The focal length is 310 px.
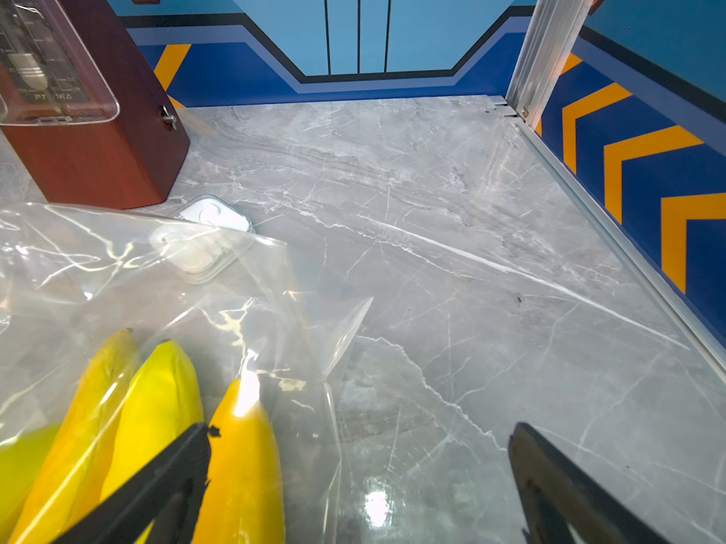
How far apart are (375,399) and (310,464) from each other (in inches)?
1.72

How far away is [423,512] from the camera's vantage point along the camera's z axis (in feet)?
0.46

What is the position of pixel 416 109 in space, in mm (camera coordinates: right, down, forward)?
(65, -184, 368)

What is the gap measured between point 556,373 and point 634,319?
0.07m

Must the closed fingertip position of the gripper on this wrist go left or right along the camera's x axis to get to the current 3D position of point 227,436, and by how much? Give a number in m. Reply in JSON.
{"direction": "left", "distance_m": 0.056}

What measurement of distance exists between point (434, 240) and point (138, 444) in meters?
0.21

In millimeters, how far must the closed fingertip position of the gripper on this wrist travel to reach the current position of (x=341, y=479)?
67

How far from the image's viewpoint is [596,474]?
15.1 centimetres

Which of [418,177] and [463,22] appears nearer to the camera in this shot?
[418,177]

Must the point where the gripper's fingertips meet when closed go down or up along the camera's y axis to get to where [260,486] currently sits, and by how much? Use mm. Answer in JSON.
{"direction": "down", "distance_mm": 29}

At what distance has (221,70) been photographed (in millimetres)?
374

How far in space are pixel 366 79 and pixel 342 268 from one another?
0.30 metres

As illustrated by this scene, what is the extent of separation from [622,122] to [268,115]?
0.37 metres

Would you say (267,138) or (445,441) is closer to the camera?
(445,441)

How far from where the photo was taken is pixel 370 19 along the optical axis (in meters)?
0.36

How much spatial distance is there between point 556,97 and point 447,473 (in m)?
0.41

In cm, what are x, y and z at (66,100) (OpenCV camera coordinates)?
(-20.8, -11.2, 20.9)

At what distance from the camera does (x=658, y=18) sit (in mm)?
254

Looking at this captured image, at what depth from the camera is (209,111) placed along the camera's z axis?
0.36m

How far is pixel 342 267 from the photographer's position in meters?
0.22

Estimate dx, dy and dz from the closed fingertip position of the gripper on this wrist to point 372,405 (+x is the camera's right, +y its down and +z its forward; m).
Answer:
(0.006, 0.019, 0.071)

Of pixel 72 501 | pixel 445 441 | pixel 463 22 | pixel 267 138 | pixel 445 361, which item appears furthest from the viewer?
pixel 463 22

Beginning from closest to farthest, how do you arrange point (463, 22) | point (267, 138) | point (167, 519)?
1. point (167, 519)
2. point (267, 138)
3. point (463, 22)

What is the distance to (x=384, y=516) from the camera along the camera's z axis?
0.457ft

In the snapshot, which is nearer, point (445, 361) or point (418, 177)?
point (445, 361)

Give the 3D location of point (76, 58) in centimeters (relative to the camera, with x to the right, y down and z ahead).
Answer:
(-19.2, -13.3, 19.9)

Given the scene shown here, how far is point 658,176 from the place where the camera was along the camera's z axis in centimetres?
26.5
